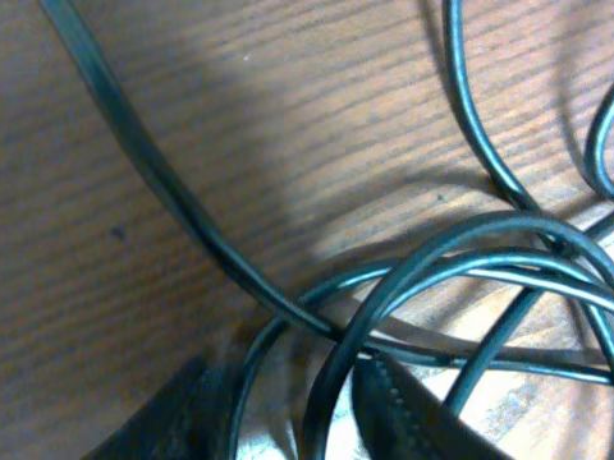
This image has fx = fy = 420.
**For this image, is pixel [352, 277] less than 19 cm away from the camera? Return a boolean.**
true

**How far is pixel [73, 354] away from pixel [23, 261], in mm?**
approx. 23 mm

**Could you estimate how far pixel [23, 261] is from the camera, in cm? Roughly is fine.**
approx. 8 cm

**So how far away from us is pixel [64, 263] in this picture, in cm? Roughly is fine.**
approx. 9 cm

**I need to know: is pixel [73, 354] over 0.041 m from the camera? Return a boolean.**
true

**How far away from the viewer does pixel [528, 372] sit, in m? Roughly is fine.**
approx. 0.12 m

